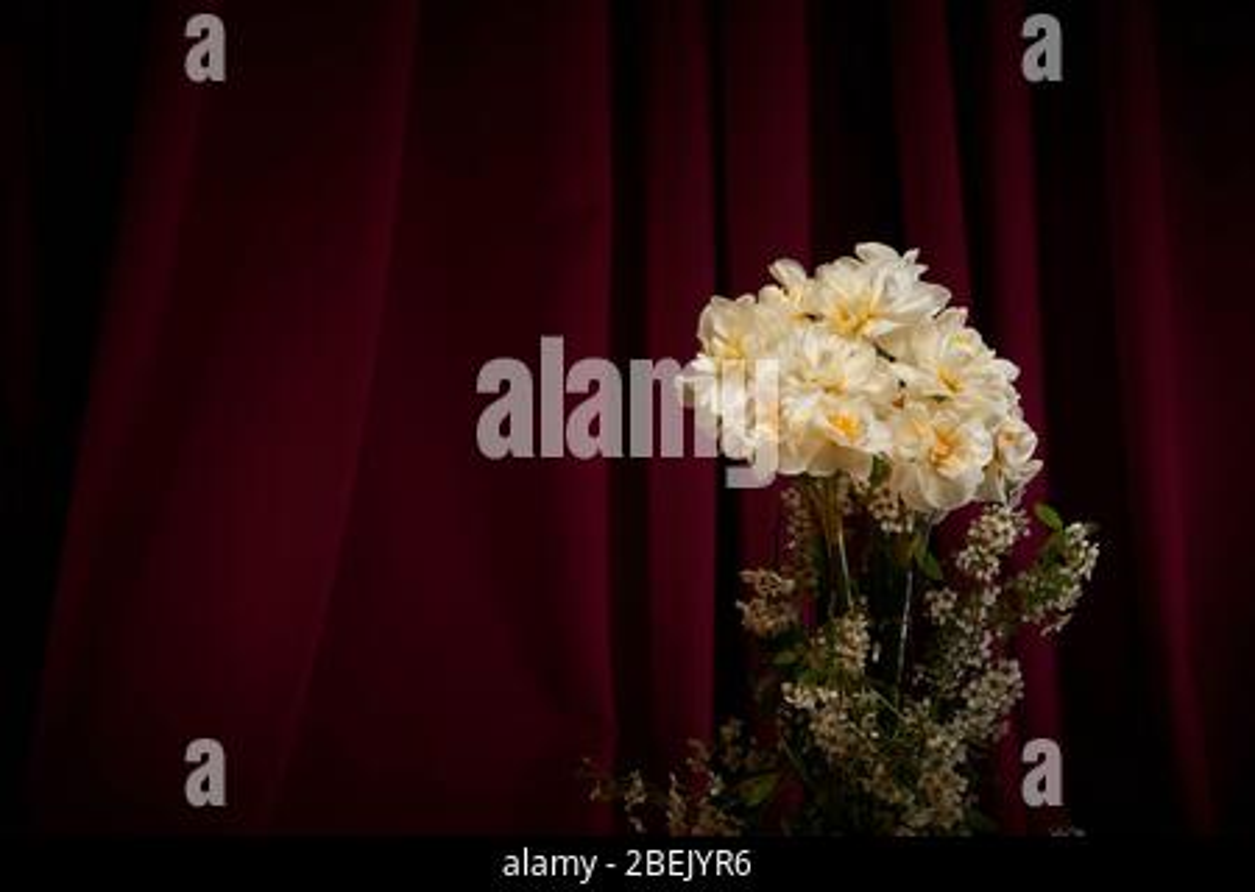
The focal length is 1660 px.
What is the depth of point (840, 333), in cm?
91.7
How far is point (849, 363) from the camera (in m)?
0.893
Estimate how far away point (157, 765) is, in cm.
121.7
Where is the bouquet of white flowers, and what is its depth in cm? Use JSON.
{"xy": [868, 558], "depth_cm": 97.9}
